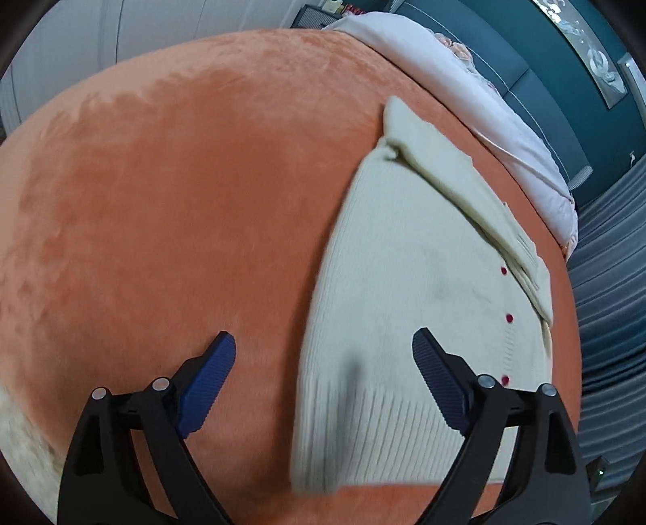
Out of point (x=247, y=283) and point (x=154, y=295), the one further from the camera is point (x=247, y=283).
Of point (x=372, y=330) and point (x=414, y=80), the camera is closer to point (x=372, y=330).
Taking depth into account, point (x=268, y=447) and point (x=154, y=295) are 0.095 m apart.
